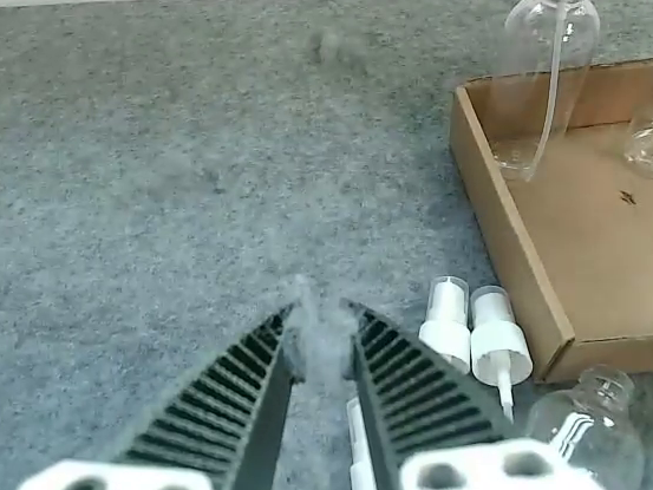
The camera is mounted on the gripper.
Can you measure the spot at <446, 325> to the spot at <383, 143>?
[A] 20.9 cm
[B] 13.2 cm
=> B
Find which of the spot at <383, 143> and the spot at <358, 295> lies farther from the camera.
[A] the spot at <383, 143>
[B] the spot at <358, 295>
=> A
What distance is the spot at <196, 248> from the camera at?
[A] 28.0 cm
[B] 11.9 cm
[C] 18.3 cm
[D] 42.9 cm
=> A
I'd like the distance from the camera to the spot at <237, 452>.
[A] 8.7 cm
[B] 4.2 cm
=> A
